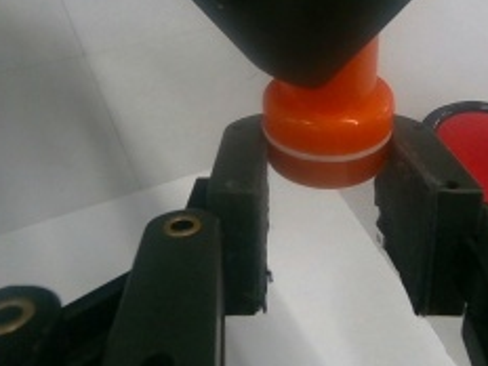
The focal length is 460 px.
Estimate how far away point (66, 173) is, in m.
0.174
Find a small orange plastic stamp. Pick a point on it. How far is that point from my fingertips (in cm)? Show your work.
Where the fingertips would meet: at (319, 154), depth ~ 11.2 cm
Small orange plastic stamp: at (324, 123), depth ~ 7.8 cm
Ahead = object depth - fingertip depth = 7.8 - 11.2 = -3.4 cm
Right of the fingertips ~ -0.2 cm
Down from the fingertips ~ -0.7 cm
Straight-line distance = sqrt(ahead**2 + right**2 + down**2) = sqrt((-3.4)**2 + (-0.2)**2 + (-0.7)**2) = 3.5 cm
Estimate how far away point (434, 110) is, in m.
0.204
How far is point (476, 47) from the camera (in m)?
0.265
